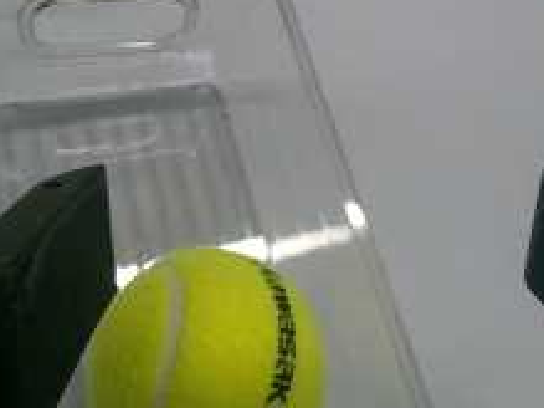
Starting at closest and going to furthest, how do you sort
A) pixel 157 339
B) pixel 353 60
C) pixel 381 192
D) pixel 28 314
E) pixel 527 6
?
pixel 28 314 → pixel 157 339 → pixel 381 192 → pixel 353 60 → pixel 527 6

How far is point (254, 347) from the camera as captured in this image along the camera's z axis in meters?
0.125

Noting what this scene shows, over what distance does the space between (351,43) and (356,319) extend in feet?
0.446

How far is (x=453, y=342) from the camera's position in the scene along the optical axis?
0.226 m

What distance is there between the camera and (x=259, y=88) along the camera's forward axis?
0.246m

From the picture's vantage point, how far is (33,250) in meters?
0.072

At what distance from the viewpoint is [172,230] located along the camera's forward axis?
21.3 cm

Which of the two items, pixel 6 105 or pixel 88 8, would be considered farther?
pixel 88 8

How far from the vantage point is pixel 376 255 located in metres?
0.231

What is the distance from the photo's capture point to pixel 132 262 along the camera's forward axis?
0.672 feet

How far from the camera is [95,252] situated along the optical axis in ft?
0.298

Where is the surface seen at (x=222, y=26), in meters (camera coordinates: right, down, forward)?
(-0.023, -0.084, 0.252)

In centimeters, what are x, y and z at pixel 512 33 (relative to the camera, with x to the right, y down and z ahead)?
(13.5, -9.5, 29.9)

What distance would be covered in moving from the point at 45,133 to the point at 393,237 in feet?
0.495

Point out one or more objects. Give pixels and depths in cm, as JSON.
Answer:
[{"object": "ball", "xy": [204, 369], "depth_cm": 12.0}]

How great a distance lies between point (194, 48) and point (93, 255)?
0.172 meters

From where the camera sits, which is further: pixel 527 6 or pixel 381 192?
pixel 527 6

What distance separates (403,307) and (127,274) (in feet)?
0.368
